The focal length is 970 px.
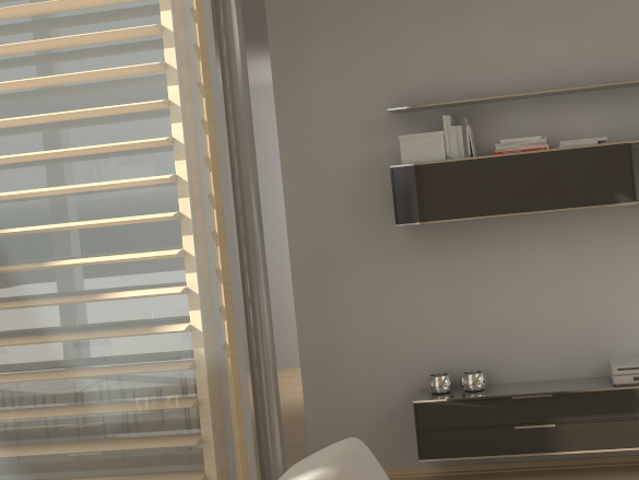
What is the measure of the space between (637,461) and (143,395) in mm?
2905

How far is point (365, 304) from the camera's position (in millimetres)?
5276

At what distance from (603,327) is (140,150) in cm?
277

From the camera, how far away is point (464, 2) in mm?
5070

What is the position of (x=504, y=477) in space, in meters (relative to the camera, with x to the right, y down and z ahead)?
(0.96, 1.23, 5.03)

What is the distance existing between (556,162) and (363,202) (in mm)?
1089

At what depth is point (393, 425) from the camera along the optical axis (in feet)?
17.3

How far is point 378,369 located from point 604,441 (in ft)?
4.08

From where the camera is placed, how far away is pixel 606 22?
491 cm

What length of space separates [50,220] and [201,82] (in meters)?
1.46

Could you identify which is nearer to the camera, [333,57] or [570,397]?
[570,397]

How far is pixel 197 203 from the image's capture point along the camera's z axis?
3864 mm

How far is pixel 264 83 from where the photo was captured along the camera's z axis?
29.7 ft

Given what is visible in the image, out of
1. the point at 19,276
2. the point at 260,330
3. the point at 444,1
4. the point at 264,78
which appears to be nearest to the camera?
the point at 19,276

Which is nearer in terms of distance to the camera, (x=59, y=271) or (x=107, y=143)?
(x=59, y=271)

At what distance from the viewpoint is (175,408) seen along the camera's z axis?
11.4 ft

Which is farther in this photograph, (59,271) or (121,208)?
(121,208)

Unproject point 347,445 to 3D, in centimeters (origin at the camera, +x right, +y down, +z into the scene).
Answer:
(8, 54, 260)

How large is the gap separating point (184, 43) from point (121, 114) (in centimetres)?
74

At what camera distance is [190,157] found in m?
3.84

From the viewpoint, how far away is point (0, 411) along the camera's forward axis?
2.41 meters

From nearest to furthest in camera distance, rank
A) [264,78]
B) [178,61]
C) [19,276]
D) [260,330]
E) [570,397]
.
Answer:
[19,276] → [178,61] → [260,330] → [570,397] → [264,78]

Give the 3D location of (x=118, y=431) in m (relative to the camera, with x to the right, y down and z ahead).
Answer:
(-0.61, 0.58, 3.03)
